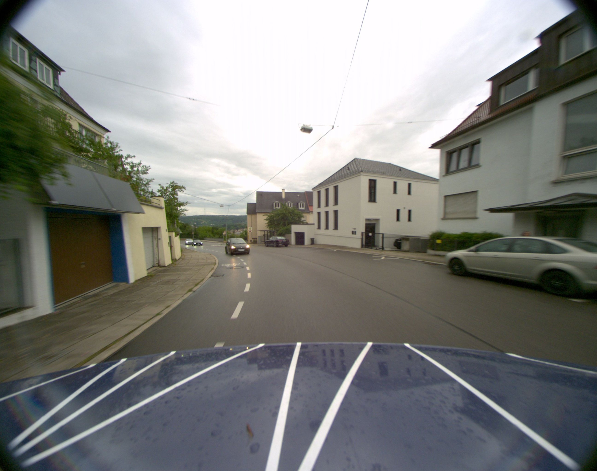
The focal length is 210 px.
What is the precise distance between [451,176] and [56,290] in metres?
18.9

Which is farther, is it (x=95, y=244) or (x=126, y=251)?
(x=126, y=251)

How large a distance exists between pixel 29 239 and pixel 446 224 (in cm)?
1853

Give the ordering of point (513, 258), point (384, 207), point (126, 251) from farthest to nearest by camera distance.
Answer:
point (384, 207) > point (126, 251) > point (513, 258)

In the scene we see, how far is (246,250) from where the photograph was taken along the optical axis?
59.6 feet

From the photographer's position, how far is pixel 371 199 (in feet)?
70.5

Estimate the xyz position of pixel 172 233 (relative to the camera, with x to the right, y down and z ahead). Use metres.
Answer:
(-7.79, -0.27, 12.84)

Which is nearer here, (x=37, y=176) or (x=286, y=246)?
(x=37, y=176)

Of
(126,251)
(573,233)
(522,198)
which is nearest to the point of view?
(126,251)

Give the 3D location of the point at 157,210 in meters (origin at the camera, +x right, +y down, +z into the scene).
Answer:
(-7.17, -1.38, 10.59)

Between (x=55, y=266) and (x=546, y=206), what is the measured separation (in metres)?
17.1

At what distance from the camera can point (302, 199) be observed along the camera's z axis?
161 feet

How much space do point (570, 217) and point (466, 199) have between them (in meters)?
5.38

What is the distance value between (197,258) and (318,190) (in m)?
18.7

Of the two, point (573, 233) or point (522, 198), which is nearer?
point (573, 233)

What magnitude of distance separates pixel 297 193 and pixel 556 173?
44.9 m

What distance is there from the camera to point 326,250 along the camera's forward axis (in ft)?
68.4

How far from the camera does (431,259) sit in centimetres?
1242

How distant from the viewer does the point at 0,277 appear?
3.98 metres

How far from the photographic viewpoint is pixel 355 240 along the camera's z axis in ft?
71.1

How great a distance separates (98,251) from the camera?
6419 mm

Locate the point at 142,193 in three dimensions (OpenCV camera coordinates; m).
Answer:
(-10.38, -2.90, 13.85)

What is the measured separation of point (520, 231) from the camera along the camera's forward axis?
9437 mm
